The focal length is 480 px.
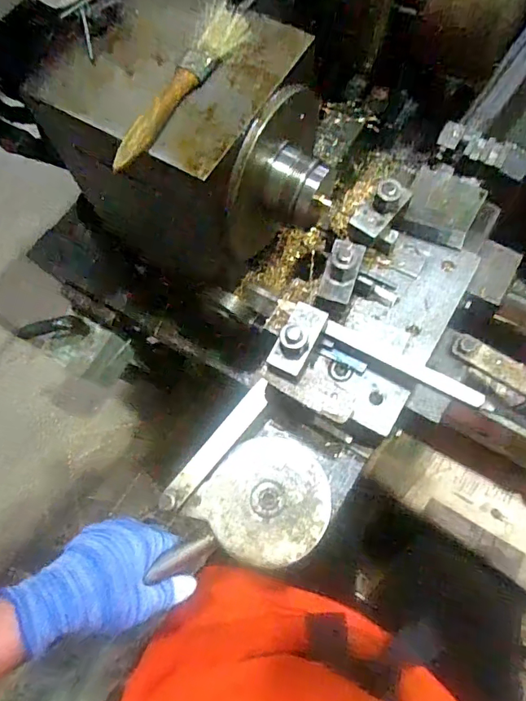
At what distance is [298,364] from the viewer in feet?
1.14

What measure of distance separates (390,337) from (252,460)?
0.494ft

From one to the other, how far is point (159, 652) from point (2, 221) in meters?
1.68

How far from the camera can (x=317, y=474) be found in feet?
1.26

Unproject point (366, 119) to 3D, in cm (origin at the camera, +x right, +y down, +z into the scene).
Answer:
(12.9, -28.8, 59.7)

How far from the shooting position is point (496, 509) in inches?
19.91

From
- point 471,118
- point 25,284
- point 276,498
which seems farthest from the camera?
point 25,284

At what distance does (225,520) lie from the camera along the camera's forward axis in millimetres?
380

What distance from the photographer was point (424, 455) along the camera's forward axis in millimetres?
526

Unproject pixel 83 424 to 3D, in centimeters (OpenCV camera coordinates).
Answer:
(-49.2, 20.2, 132.0)

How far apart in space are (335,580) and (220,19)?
607 mm

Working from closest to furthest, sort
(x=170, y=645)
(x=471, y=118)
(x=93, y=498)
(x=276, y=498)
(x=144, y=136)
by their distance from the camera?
(x=144, y=136)
(x=276, y=498)
(x=170, y=645)
(x=471, y=118)
(x=93, y=498)

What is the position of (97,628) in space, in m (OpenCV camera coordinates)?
(-0.114, 0.191, 0.332)

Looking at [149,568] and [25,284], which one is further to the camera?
[25,284]

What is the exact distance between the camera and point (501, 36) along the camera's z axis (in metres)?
0.50

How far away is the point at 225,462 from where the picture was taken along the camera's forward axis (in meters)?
0.40

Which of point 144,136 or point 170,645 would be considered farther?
point 170,645

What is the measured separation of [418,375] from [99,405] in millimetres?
1127

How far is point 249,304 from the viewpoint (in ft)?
1.62

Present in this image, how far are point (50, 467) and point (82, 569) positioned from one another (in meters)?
1.08

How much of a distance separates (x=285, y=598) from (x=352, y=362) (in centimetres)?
26.4

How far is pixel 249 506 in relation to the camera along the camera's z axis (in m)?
0.38

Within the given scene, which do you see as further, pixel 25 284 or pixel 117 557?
pixel 25 284
